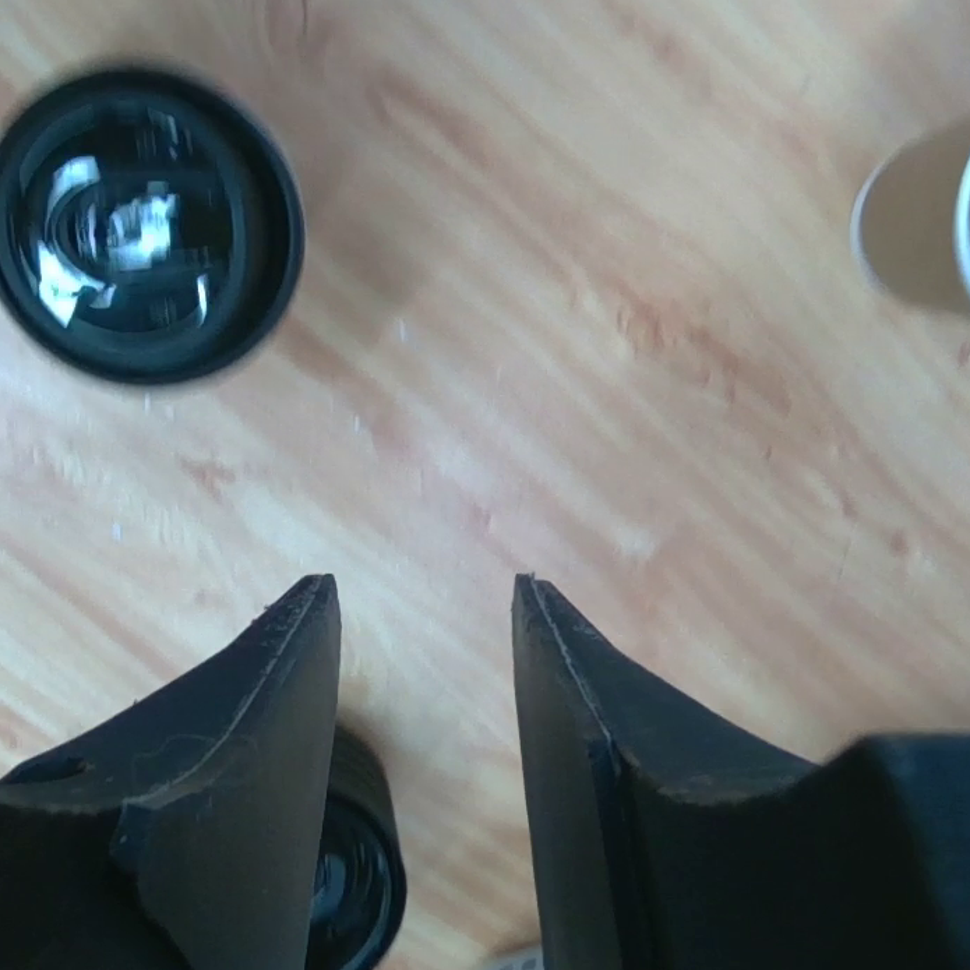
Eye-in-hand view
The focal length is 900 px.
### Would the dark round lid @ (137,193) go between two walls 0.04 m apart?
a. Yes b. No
b

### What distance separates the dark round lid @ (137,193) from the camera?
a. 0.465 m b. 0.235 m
b

